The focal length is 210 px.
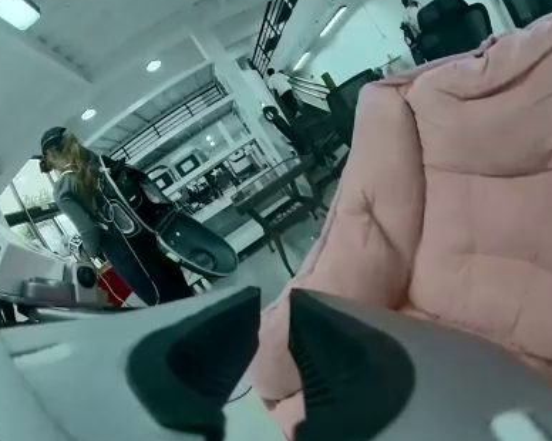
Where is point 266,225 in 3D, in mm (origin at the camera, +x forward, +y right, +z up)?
(1584, -68, -38)

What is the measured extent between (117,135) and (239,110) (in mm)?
1425

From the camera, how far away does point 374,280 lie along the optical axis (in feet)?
1.341

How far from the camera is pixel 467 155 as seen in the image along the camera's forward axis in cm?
30.2

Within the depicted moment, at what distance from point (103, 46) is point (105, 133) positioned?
3.836 feet

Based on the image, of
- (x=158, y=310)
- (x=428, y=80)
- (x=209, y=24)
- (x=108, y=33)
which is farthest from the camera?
(x=209, y=24)

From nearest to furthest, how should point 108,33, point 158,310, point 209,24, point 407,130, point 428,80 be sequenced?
point 158,310 < point 428,80 < point 407,130 < point 108,33 < point 209,24

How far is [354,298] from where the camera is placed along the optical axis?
0.401 m

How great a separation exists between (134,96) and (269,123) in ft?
7.434

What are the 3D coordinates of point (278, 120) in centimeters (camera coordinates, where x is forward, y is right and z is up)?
(221.7, 2.5, 111.5)

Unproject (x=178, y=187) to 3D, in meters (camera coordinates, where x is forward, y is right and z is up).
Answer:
(2.005, -0.971, 0.313)

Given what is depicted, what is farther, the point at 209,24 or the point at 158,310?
the point at 209,24

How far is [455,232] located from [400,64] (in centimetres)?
468.0

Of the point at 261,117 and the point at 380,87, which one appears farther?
the point at 261,117

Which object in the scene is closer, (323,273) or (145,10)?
(323,273)

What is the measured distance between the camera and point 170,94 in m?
1.860

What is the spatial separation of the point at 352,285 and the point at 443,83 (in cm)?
42.6

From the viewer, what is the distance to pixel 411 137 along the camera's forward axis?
1.294ft

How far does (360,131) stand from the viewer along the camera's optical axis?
1.489ft

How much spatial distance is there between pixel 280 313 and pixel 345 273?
14.6 centimetres

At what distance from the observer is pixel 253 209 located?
144.7 centimetres

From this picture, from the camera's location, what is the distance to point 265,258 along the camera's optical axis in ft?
6.927

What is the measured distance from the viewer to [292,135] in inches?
89.16
